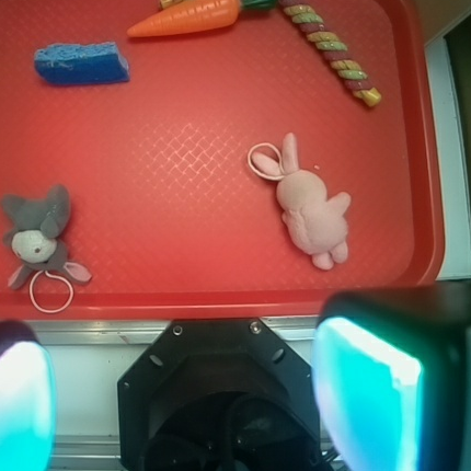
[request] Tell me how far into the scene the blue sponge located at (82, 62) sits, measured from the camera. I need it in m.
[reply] It's roughly 0.280 m from the lens.
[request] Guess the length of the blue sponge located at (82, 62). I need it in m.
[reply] It measures roughly 0.073 m.
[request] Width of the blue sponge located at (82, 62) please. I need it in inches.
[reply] It measures about 1.3 in.
